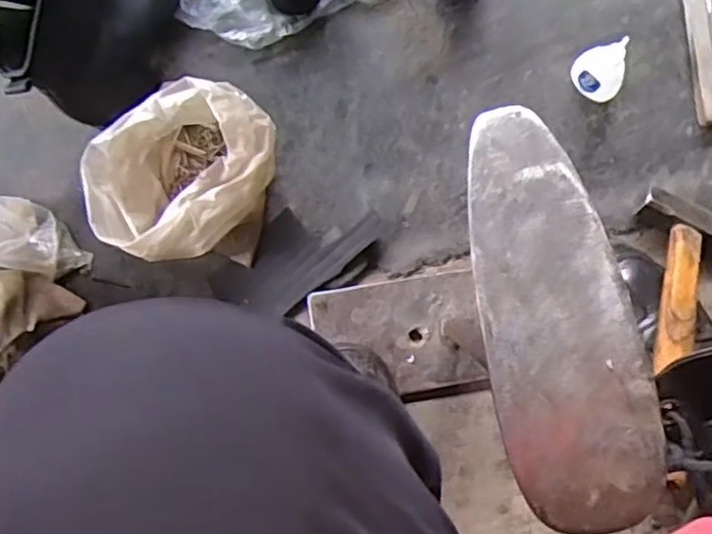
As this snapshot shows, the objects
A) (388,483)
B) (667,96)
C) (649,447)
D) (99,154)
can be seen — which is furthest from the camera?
(667,96)

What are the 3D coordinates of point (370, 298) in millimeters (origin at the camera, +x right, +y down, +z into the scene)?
(13, 27, 576)

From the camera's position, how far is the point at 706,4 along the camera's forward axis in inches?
22.00

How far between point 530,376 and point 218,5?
45.7 cm

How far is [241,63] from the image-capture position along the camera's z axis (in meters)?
0.589

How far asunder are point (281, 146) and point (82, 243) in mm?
196

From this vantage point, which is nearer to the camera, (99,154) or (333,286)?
(99,154)

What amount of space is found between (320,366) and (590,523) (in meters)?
0.115

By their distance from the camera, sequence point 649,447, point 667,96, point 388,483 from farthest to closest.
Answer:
point 667,96
point 649,447
point 388,483

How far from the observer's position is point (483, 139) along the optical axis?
0.839ft

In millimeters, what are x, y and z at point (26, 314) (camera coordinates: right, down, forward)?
(-265, 38, 540)

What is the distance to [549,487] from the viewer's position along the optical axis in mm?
235

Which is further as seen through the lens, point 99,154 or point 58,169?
point 58,169

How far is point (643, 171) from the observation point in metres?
0.571

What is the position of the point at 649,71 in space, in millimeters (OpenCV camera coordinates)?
(250, -167, 573)

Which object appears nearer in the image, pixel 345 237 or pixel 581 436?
pixel 581 436

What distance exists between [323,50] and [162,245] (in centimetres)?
22.1

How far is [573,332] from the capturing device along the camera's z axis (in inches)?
9.41

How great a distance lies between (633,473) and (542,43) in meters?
0.439

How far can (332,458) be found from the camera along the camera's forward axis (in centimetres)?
18.7

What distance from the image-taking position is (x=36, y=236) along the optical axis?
56.1 centimetres

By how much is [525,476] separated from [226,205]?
0.358 m

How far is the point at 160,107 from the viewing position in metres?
0.494
